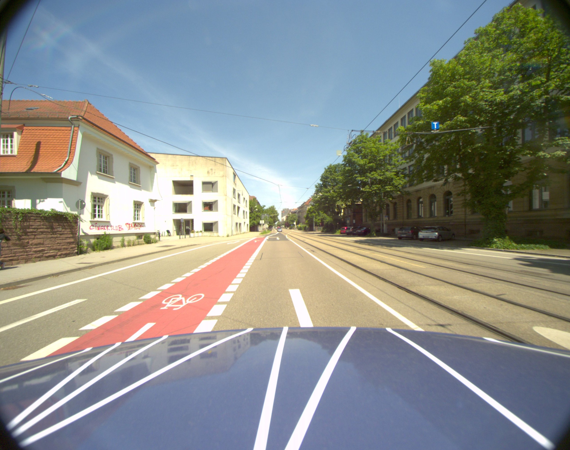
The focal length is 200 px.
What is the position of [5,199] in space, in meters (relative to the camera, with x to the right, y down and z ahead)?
(-15.67, -1.55, 11.18)

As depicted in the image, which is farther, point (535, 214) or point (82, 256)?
point (535, 214)

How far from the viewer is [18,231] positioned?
8.61 m

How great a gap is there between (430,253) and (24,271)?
63.0 feet

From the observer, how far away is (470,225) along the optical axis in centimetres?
2032

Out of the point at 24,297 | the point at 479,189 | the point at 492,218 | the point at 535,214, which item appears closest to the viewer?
the point at 24,297

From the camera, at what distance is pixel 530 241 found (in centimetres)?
1273

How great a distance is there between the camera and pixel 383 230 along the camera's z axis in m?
36.3

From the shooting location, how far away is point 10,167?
1101 cm

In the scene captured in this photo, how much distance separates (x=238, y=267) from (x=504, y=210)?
18.8 meters

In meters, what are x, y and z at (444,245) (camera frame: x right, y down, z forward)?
(12.50, 1.44, 15.75)

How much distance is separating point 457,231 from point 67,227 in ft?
105

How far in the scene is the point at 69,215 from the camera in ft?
35.4

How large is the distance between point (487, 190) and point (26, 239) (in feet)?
83.6

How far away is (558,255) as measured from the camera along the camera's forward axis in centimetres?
1008

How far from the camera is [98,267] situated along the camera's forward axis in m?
9.15

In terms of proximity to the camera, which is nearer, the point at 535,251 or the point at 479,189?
the point at 535,251

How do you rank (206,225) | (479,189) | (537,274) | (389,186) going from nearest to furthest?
(537,274)
(479,189)
(389,186)
(206,225)

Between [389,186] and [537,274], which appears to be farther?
[389,186]

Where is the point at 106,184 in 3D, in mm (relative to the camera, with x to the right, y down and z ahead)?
(-12766, -3077, 14231)

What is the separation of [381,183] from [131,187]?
28969 mm

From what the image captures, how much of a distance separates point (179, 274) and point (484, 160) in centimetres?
1912

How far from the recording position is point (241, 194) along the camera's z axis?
159ft
